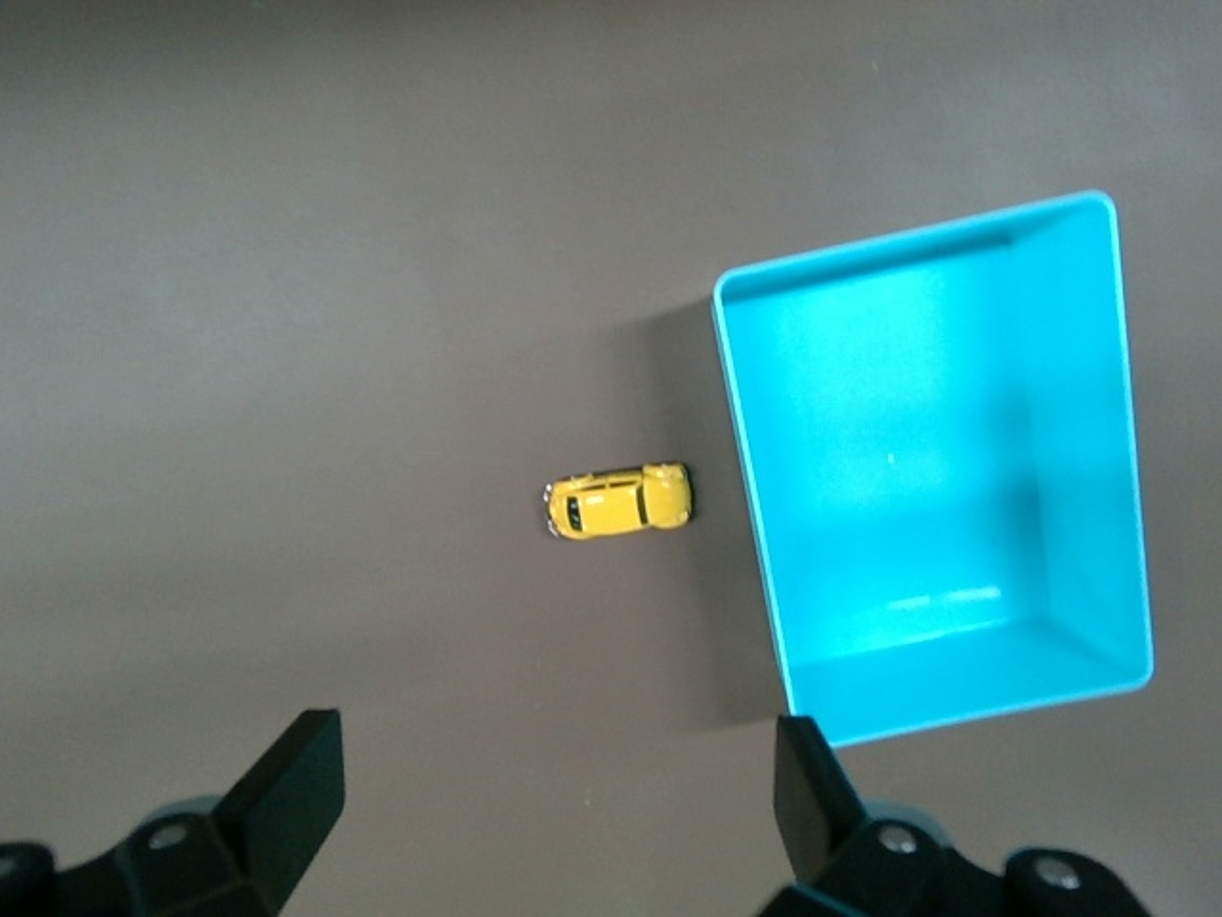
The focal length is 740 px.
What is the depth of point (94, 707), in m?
0.597
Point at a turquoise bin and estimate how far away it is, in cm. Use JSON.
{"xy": [934, 470], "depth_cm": 55.3}
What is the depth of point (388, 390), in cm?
54.6
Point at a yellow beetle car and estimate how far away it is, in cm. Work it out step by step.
Pixel: (615, 503)
Edges: (547, 511), (691, 493)
Size in pixels = sqrt((691 - 547)^2 + (511 - 493)^2) = 145 px
Actual size: about 10.7 cm
Distance from the camera = focal length * actual size / size in pixels = 740 * 10.7 / 145 = 54.6 cm
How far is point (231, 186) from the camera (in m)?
0.519
